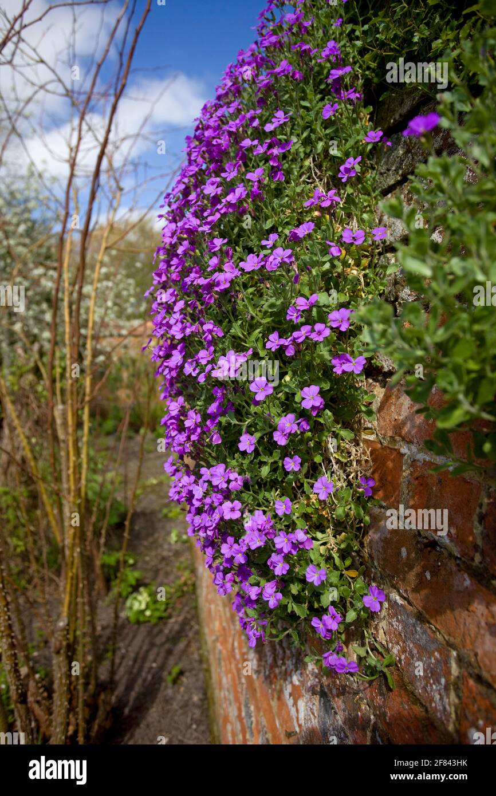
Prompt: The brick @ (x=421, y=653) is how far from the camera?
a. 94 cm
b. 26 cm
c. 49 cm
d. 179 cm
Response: c

